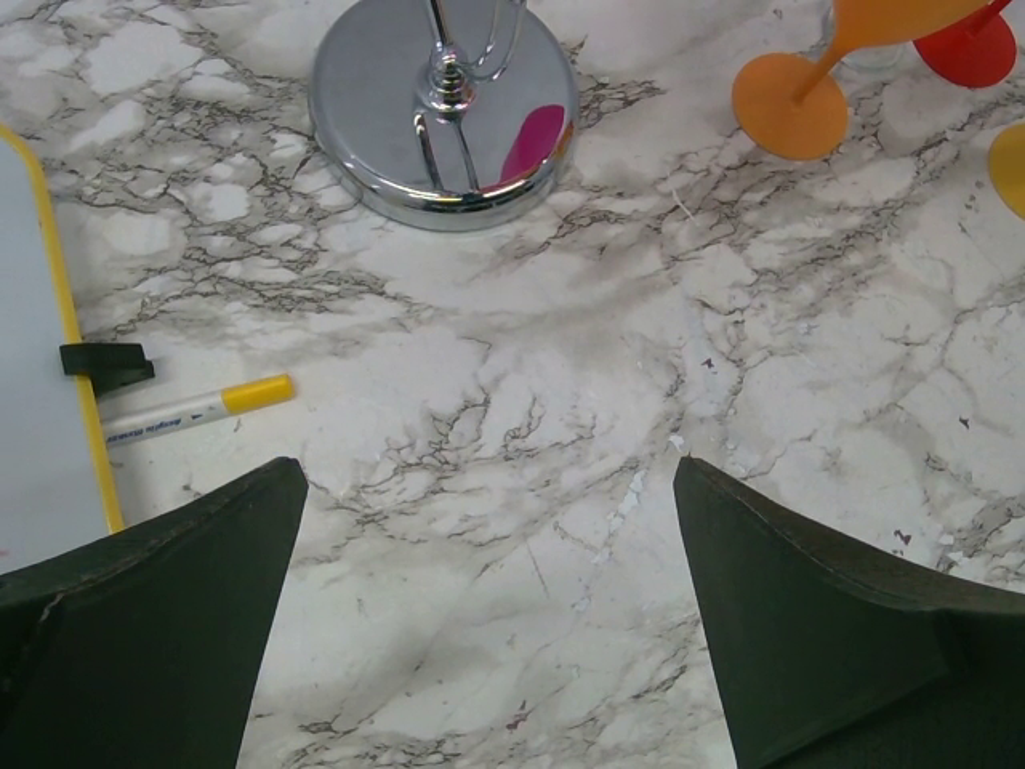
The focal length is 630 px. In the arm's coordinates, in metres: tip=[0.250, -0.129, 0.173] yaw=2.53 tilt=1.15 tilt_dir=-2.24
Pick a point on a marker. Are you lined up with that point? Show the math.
Marker: at (200, 409)
Spot straight below the gripper: (457, 520)
Offset right in the image: about -0.121 m
Offset up in the image: about 0.048 m
Image right, in the arm's axes = (cos(yaw), sin(yaw)) = (cos(2.53), sin(2.53)) = (-0.819, 0.574)
Image up, in the arm's axes = (-sin(yaw), cos(yaw)) = (-0.574, -0.819)
Move = offset right * image right + offset up * image up = -0.121 * (-0.819, 0.574) + 0.048 * (-0.574, -0.819) = (0.072, -0.109) m
Target = tip + move = (0.250, -0.129) + (0.072, -0.109) = (0.322, -0.238) m
Distance to move = sqrt(0.072^2 + (-0.109)^2) = 0.131 m
Lined up (within 0.02 m)? 0.131 >= 0.02, so no
